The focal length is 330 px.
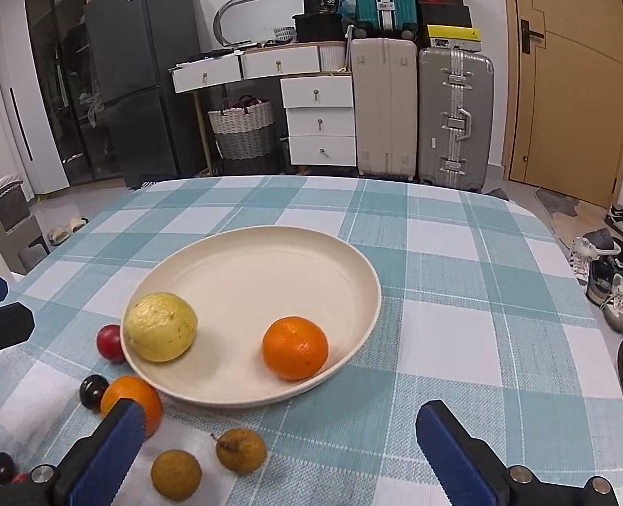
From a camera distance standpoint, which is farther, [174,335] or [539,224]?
[539,224]

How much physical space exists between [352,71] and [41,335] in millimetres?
1523

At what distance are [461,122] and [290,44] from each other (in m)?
0.857

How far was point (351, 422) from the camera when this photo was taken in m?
0.173

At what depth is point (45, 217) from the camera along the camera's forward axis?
2.049 meters

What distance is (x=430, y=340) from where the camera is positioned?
224 mm

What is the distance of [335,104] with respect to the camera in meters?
1.480

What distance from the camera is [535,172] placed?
1719mm

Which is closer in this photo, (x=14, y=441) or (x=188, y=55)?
(x=14, y=441)

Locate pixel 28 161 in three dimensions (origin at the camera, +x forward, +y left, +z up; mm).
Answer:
(2223, 2598, 1046)

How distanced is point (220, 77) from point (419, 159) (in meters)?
1.063

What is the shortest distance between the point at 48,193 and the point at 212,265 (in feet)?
10.745

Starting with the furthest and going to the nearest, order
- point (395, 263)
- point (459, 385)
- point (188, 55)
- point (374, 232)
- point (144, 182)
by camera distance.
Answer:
point (144, 182)
point (188, 55)
point (374, 232)
point (395, 263)
point (459, 385)

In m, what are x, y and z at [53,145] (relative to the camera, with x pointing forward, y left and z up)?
(2.083, 2.109, 1.044)

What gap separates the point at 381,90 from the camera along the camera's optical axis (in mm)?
1380

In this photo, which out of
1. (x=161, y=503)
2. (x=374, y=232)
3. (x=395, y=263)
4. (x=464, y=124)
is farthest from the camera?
(x=464, y=124)

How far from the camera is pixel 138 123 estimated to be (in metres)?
1.753

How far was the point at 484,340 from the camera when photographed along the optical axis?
220mm

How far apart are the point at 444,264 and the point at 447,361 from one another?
0.390 feet

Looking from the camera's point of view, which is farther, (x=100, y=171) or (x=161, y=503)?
(x=100, y=171)

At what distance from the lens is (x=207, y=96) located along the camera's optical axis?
1.905 metres

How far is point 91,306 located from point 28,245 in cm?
155.4

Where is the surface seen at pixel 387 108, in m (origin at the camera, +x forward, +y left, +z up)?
(1.421, -0.359, 0.682)
